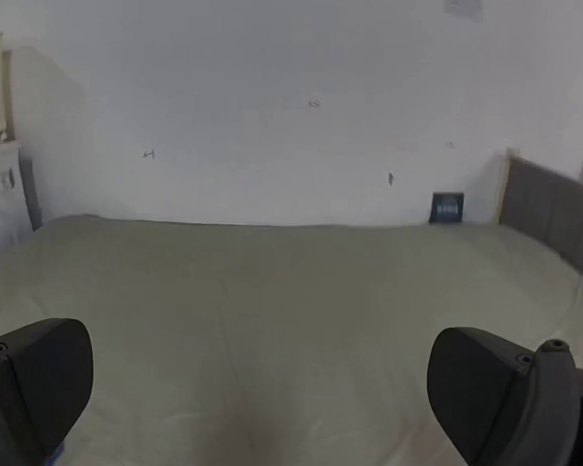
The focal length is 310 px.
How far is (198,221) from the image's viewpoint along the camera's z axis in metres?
1.21

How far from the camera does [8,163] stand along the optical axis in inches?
33.19

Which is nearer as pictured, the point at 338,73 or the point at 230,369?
the point at 230,369

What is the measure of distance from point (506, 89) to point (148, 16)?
1583 mm

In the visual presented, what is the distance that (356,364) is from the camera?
0.58m

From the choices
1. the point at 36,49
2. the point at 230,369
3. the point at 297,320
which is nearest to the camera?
the point at 230,369

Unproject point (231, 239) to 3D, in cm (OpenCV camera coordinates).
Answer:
(-20.9, 2.6, 105.9)

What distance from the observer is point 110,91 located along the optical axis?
37.91 inches

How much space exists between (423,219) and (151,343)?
119.4cm

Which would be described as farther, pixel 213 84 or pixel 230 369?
pixel 213 84

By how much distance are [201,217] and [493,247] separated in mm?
1163

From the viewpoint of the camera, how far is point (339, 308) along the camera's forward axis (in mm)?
742

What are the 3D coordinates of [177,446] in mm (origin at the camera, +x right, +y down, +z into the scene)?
(-163, 340, 386)

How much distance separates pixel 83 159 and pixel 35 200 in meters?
0.39

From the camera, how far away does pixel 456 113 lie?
113.4cm

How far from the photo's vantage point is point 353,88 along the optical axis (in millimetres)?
1059

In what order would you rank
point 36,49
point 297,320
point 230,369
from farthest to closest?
point 36,49 > point 297,320 > point 230,369

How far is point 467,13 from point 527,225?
0.93m

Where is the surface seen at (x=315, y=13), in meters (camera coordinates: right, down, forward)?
(0.106, -0.792, 0.922)

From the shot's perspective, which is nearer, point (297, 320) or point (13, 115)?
point (297, 320)

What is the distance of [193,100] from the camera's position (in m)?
1.02

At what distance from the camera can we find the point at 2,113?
83.5 centimetres

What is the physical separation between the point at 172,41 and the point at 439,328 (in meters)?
1.24
